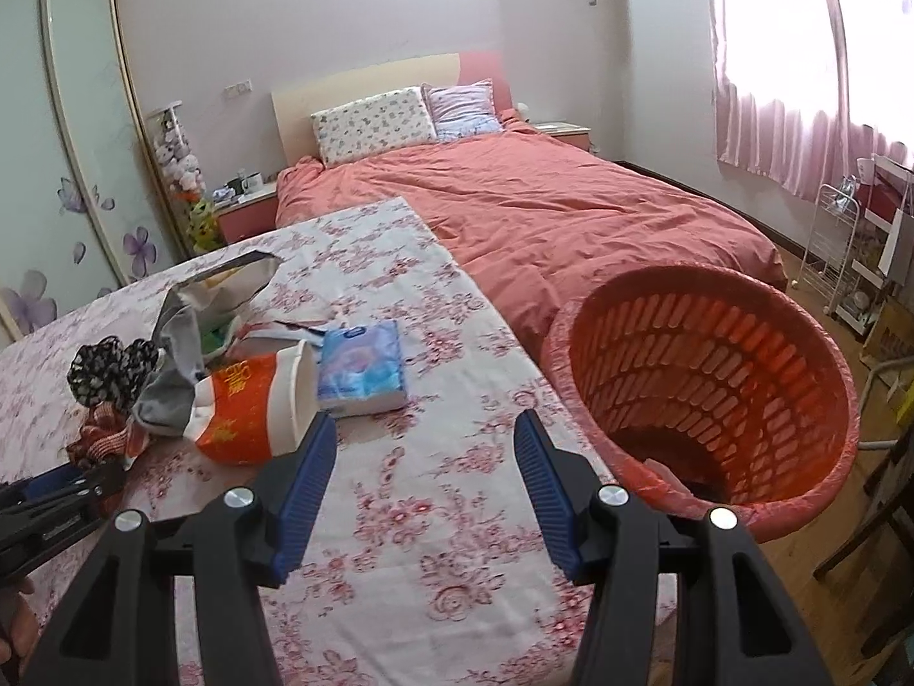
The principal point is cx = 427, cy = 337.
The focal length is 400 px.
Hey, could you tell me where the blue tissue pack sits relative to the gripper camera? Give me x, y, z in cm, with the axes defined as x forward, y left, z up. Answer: (25.0, 4.1, -2.3)
